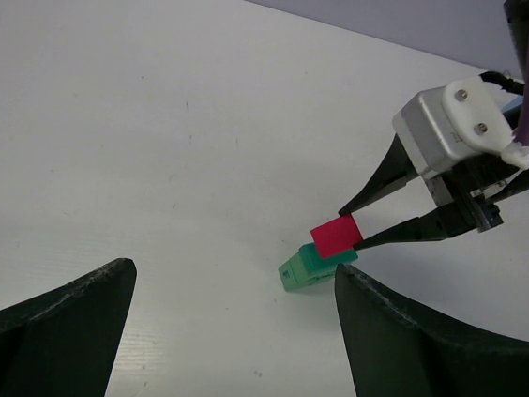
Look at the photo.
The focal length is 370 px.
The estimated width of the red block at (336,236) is 4.1 centimetres.
